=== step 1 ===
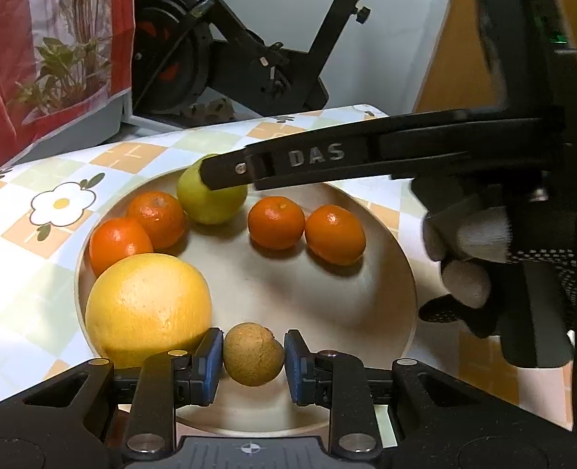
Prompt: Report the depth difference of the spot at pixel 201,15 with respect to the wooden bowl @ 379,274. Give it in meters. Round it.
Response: Around 0.72 m, I think.

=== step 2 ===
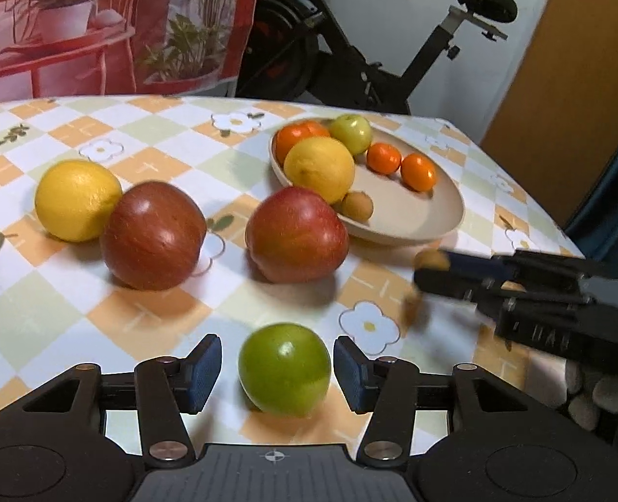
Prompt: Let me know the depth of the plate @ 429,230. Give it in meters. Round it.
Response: It's about 0.32 m away.

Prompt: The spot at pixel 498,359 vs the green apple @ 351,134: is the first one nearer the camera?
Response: yes

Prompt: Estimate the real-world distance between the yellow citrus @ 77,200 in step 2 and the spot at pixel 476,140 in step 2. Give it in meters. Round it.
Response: The distance is about 1.50 m.

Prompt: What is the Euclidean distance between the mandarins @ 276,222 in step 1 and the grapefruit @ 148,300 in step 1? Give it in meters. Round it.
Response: About 0.11 m apart.

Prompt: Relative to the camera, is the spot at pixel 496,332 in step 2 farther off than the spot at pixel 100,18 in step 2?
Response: no

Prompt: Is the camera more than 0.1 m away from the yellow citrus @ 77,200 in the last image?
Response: yes

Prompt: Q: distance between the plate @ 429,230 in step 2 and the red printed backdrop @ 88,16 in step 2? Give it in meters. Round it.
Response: Approximately 0.85 m.

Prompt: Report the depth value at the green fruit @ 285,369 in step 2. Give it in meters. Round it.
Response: 0.14 m from the camera.

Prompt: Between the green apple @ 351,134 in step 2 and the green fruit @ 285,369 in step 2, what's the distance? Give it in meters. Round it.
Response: 0.28 m

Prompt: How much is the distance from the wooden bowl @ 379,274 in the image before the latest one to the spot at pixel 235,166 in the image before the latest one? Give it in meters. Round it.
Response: I get 0.12 m.

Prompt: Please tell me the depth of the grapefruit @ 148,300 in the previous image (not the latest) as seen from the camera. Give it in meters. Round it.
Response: Close to 0.14 m.

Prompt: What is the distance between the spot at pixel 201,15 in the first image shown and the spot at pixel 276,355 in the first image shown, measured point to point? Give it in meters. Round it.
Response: I get 1.13 m.

